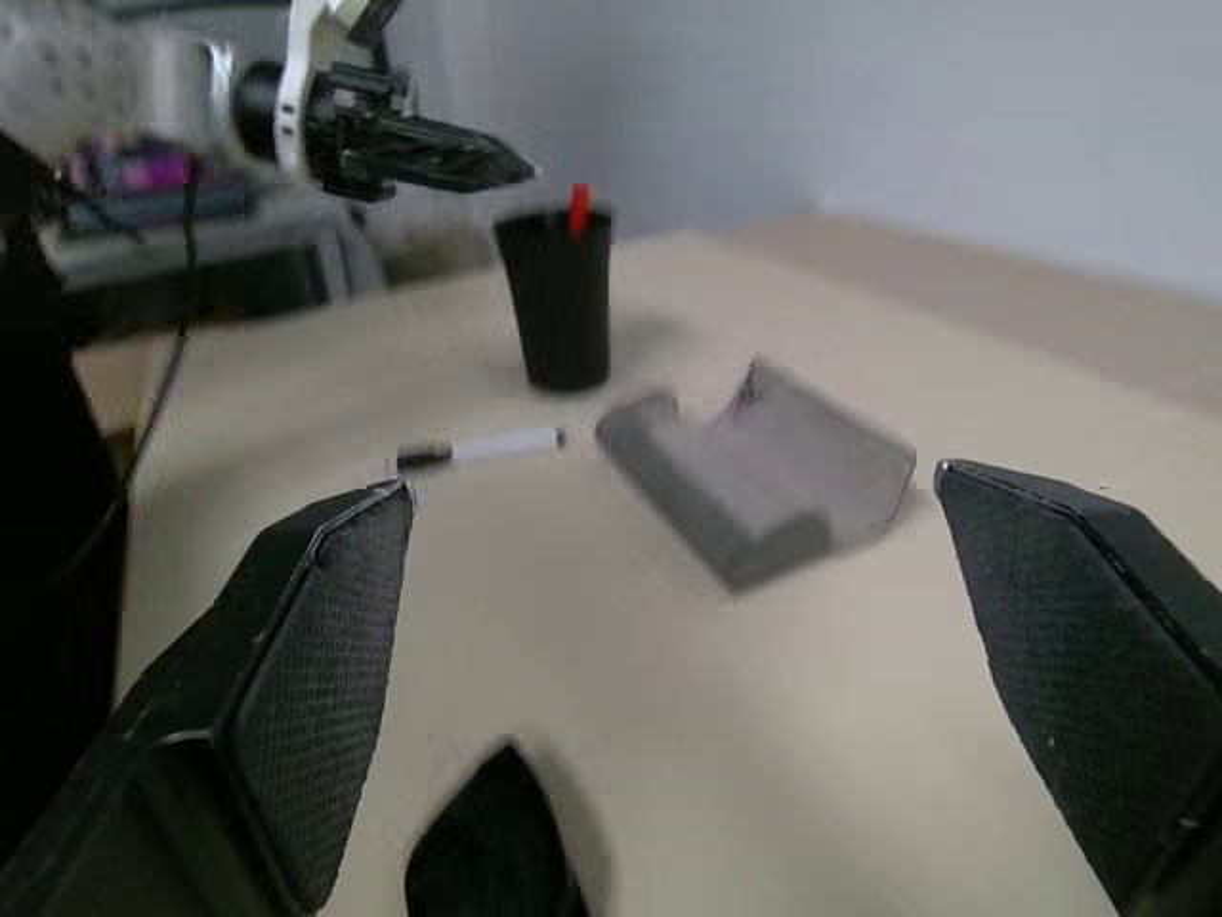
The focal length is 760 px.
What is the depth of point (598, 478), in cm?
43.7
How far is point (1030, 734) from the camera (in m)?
0.08
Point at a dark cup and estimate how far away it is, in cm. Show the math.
Pixel: (554, 352)
Endpoints: (514, 301), (608, 301)
Span in the image = 608 − 514 = 94 px
Real span ≈ 6.4 cm
Distance from the camera = focal length × real span ÷ span in the image = 760 × 6.4 ÷ 94 = 51.7 cm
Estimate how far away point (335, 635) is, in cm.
7.3
